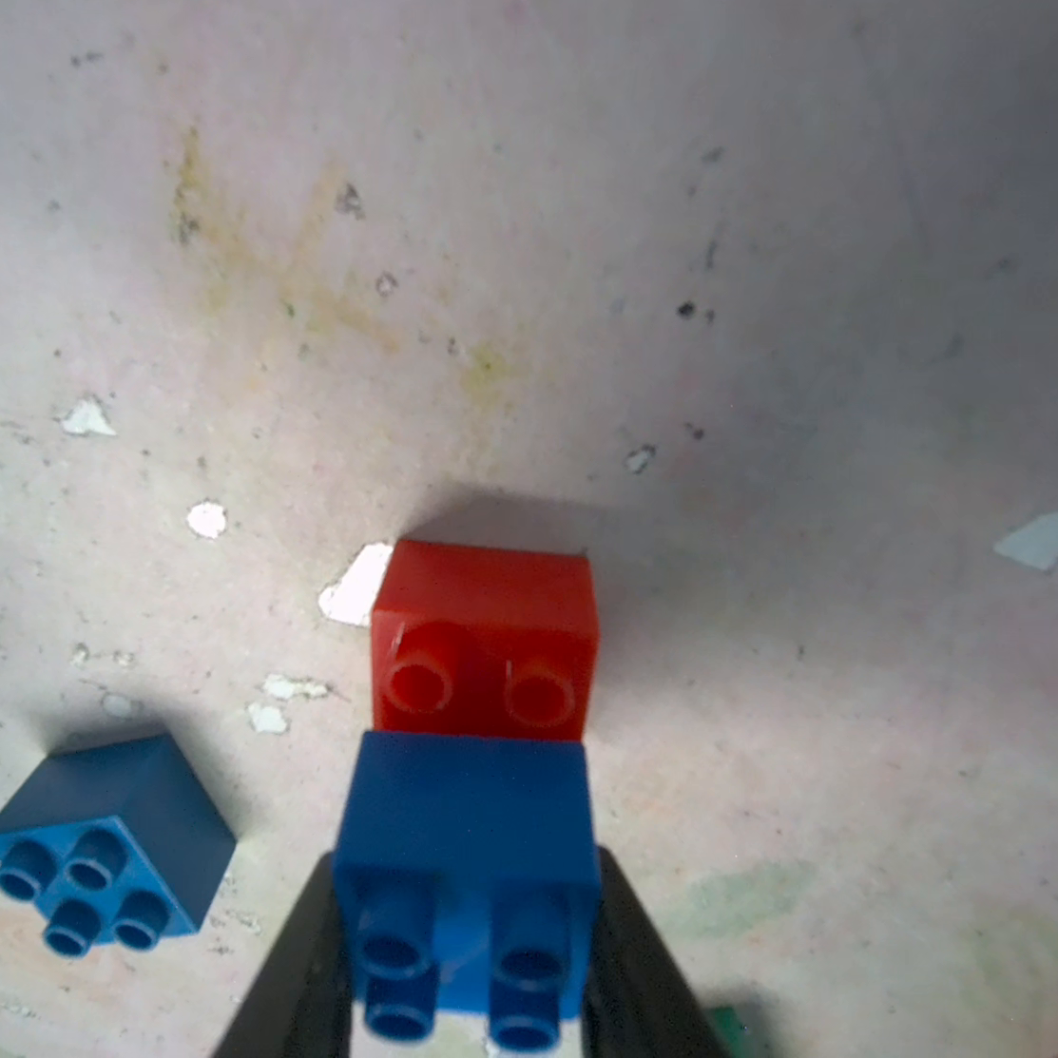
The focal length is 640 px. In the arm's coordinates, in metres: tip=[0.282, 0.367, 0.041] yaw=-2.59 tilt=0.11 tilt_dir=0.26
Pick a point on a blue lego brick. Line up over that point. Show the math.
Blue lego brick: at (468, 856)
Spot straight below the gripper: (453, 870)
Error right in the image: about 0.003 m
Error up in the image: about 0.019 m
Image right, in the arm's axes = (cos(yaw), sin(yaw)) = (cos(-2.59), sin(-2.59)) = (-0.852, -0.524)
Image up, in the arm's axes = (-sin(yaw), cos(yaw)) = (0.524, -0.852)
Move = error right * image right + error up * image up = 0.003 * (-0.852, -0.524) + 0.019 * (0.524, -0.852) = (0.007, -0.018) m
New position = tip + move = (0.282, 0.367) + (0.007, -0.018) = (0.289, 0.349) m
Length of the move = sqrt(0.007^2 + (-0.018)^2) = 0.019 m
Already lined up (within 0.02 m)? 0.019 < 0.02, so yes
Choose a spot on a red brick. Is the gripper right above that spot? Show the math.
Red brick: at (487, 638)
Spot straight below the gripper: (453, 870)
Error right in the image: about 0.003 m
Error up in the image: about 0.034 m
Image right, in the arm's axes = (cos(yaw), sin(yaw)) = (cos(-2.59), sin(-2.59)) = (-0.852, -0.524)
Image up, in the arm's axes = (-sin(yaw), cos(yaw)) = (0.524, -0.852)
Move = error right * image right + error up * image up = 0.003 * (-0.852, -0.524) + 0.034 * (0.524, -0.852) = (0.015, -0.031) m
New position = tip + move = (0.282, 0.367) + (0.015, -0.031) = (0.297, 0.336) m
Length of the move = sqrt(0.015^2 + (-0.031)^2) = 0.034 m
Lined up (within 0.02 m)? 0.034 >= 0.02, so no
